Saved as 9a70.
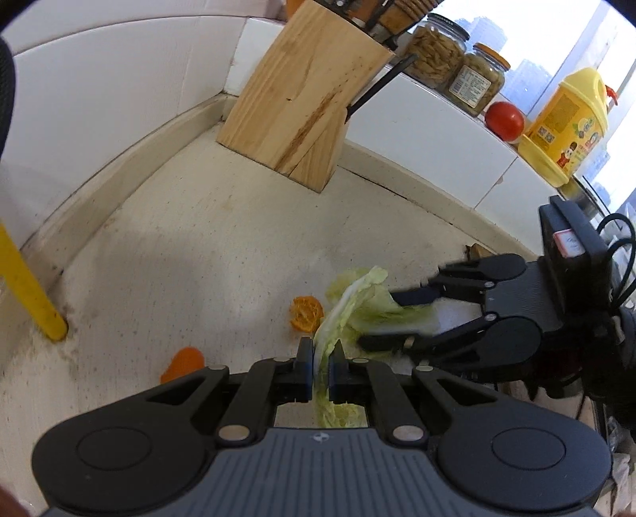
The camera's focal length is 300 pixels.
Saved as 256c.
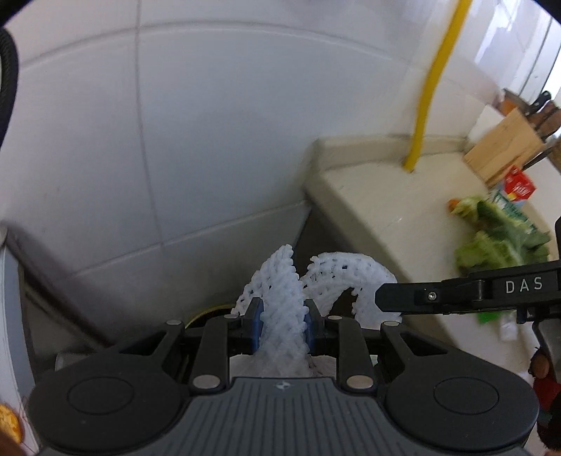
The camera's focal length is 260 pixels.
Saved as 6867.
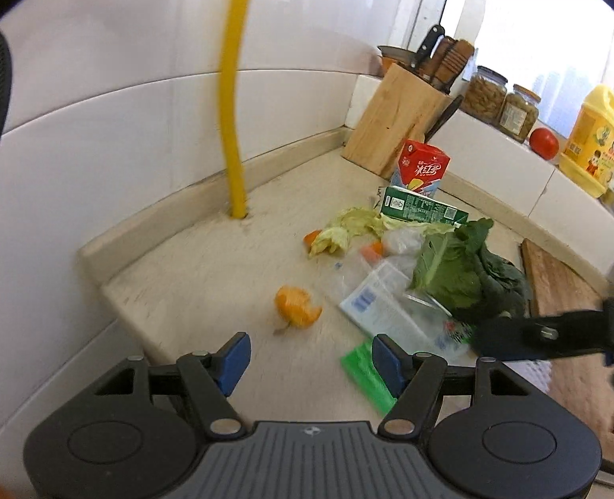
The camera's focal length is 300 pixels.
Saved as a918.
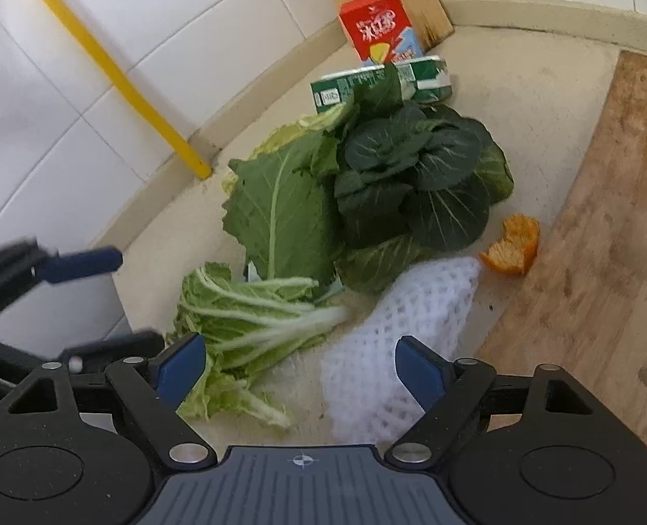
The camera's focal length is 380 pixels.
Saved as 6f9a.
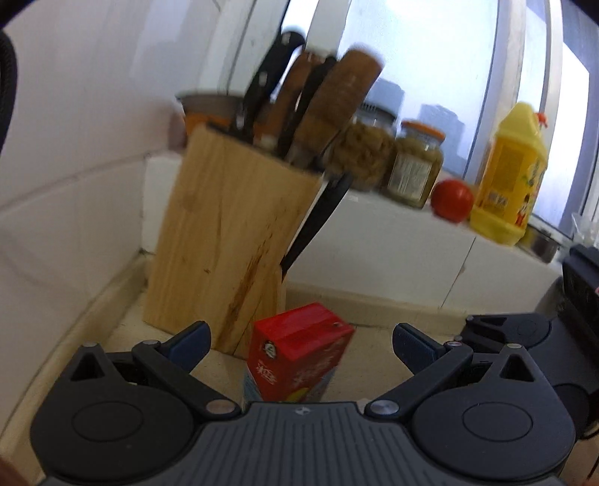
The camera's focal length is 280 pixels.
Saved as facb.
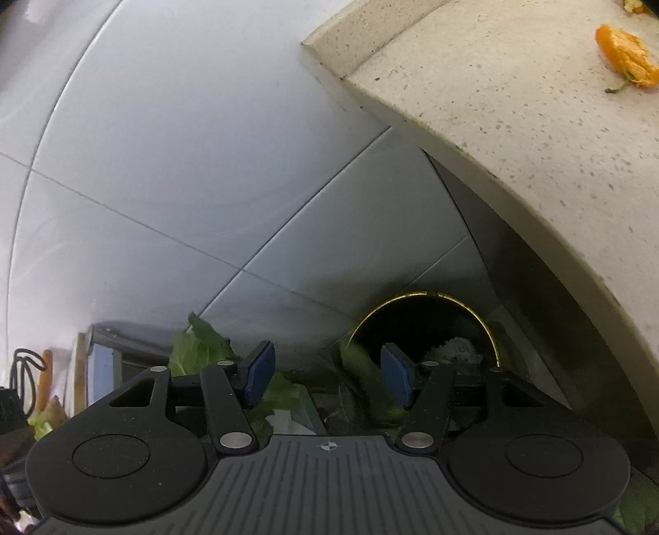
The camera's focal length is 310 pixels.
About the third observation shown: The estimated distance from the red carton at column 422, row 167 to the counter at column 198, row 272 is 34 cm.
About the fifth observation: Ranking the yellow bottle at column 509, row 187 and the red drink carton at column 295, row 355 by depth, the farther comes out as the yellow bottle.
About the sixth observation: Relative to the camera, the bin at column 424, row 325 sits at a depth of 47 cm.
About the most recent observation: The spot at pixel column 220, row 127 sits 20 cm from the camera.
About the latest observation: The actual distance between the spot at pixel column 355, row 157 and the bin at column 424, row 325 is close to 30 cm.
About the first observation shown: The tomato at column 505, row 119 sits 34 cm from the camera.
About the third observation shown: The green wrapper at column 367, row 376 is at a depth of 22 cm.
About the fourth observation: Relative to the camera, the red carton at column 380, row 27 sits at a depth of 33 cm.
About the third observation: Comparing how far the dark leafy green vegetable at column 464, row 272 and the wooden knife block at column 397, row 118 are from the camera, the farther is the wooden knife block.
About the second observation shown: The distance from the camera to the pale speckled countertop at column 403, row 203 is 32 cm.
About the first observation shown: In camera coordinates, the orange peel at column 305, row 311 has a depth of 23 cm.
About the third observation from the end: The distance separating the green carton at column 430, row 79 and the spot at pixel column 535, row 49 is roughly 16 cm.
